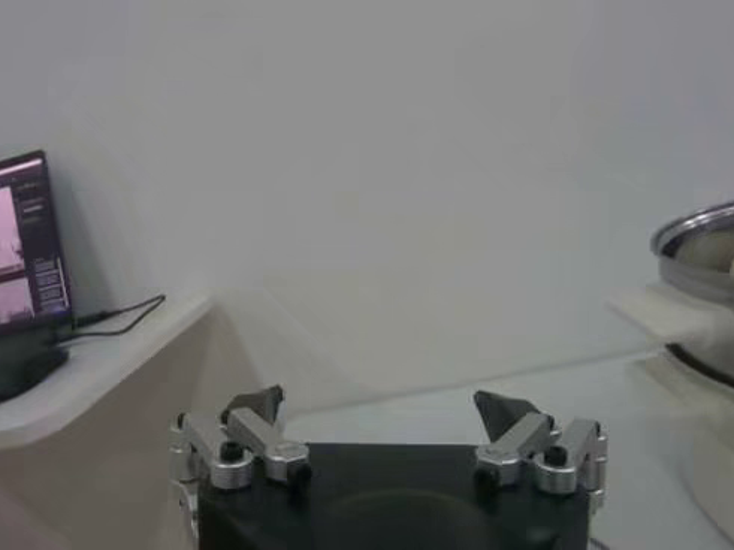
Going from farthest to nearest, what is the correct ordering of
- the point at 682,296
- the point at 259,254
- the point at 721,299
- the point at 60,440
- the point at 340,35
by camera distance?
the point at 60,440, the point at 259,254, the point at 340,35, the point at 682,296, the point at 721,299

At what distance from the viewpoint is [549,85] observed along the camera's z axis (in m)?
0.630

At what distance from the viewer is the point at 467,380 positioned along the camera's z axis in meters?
0.713

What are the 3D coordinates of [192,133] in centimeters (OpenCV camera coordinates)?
(-23.9, -19.2, 67.0)

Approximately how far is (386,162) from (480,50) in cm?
18.1

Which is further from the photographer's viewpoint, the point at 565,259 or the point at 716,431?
the point at 565,259

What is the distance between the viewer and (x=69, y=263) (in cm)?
71.5

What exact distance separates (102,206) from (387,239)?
0.410 meters

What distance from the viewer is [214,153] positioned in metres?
0.673

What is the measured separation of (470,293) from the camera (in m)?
0.689

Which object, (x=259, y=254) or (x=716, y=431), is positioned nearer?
(x=716, y=431)

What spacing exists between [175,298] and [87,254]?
14.5 centimetres

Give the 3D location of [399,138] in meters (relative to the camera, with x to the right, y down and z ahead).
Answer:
(0.043, -0.180, 0.654)

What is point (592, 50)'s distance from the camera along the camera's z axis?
0.619 meters

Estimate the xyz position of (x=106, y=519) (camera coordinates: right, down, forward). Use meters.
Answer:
(-0.428, 0.401, 0.790)

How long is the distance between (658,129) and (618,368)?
1.021ft

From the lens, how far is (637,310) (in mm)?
336

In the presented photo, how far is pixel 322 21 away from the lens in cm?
63.3

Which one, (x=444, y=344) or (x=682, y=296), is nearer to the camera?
(x=682, y=296)

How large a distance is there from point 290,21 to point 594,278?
526mm

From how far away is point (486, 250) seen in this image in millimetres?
675

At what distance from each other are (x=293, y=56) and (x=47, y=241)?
1.377ft

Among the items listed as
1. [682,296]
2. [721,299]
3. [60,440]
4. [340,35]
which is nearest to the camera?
[721,299]
